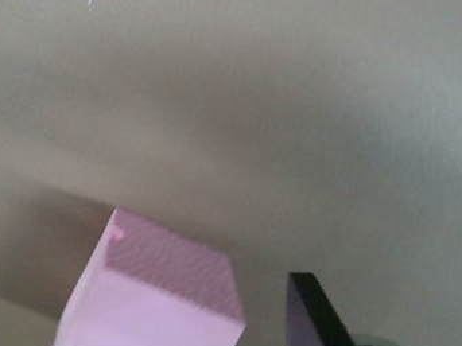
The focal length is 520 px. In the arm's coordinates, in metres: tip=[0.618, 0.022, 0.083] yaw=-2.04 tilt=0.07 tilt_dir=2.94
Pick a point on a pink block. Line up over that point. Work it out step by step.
Pink block: at (152, 325)
Where the gripper would land: (142, 204)
Offset right in the image ≈ 0.005 m
Offset up in the image ≈ -0.028 m
Image right, in the arm's axes = (cos(yaw), sin(yaw)) = (cos(-2.04), sin(-2.04)) = (-0.452, -0.892)
Image up, in the arm's axes = (-sin(yaw), cos(yaw)) = (0.892, -0.452)
Move = offset right * image right + offset up * image up = 0.005 * (-0.452, -0.892) + (-0.028) * (0.892, -0.452) = (-0.027, 0.008) m
New position = tip + move = (0.618, 0.022) + (-0.027, 0.008) = (0.591, 0.030) m
Distance to move = sqrt((-0.027)^2 + 0.008^2) = 0.028 m
Lined up before the move (within 0.02 m)? 0.028 >= 0.02, so no
